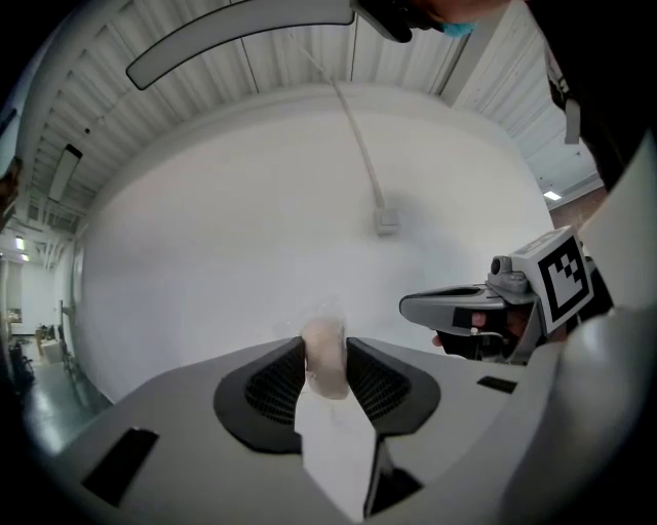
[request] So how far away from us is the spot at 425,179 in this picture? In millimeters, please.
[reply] ~576 mm
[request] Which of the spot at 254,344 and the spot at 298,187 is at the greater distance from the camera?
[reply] the spot at 298,187
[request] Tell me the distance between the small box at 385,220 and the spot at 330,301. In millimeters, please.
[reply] ~336 mm
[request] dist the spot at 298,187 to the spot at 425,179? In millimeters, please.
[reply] ~564 mm
